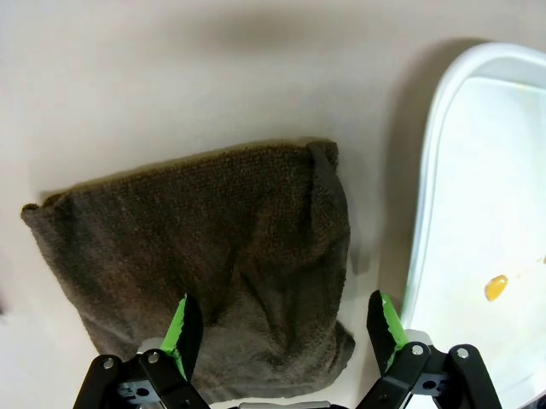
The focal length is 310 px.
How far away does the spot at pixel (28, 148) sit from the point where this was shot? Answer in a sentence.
From where the picture was taken, the spot at pixel (28, 148) is about 120 millimetres away.
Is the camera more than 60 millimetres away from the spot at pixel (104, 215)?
Yes
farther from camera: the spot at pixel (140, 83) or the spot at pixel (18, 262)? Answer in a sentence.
Between the spot at pixel (140, 83) and the spot at pixel (18, 262), the more distant from the lens is the spot at pixel (18, 262).
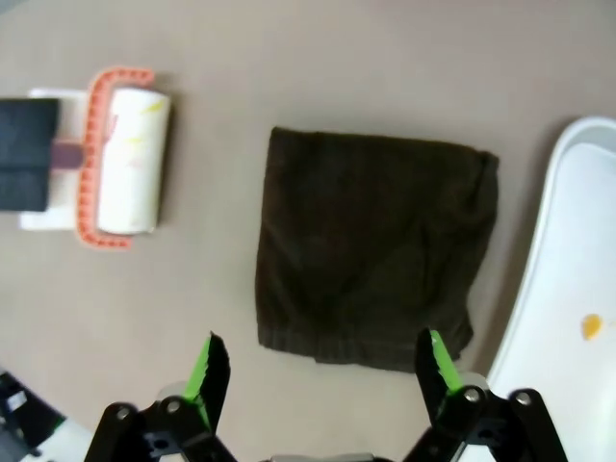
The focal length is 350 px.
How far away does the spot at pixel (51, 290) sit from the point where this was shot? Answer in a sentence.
From where the picture was taken, the spot at pixel (51, 290) is about 341 millimetres away.
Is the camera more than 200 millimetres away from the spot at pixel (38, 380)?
Yes
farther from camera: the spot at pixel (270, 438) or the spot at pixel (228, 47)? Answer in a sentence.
Between the spot at pixel (270, 438) and the spot at pixel (228, 47), the more distant from the lens is the spot at pixel (270, 438).
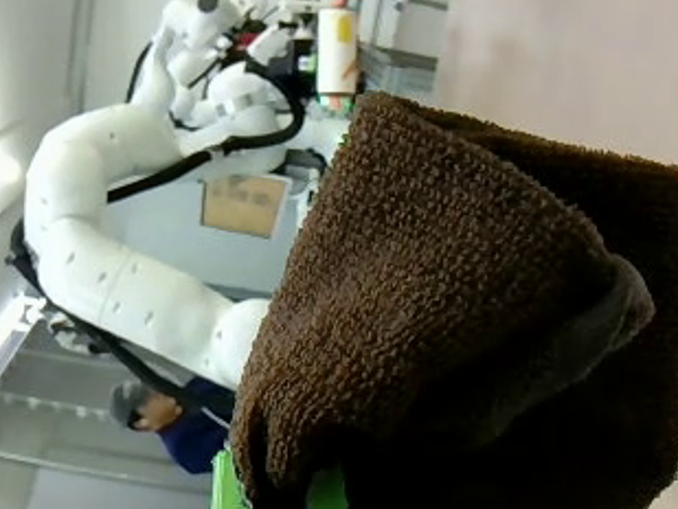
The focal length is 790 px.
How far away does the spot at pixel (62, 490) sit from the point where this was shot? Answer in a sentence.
From where the picture was taken, the spot at pixel (62, 490) is about 3923 millimetres away.
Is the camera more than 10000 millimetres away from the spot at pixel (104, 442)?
No
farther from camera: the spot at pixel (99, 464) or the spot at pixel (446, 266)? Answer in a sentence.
Between the spot at pixel (99, 464) and the spot at pixel (446, 266), the more distant from the lens is the spot at pixel (99, 464).
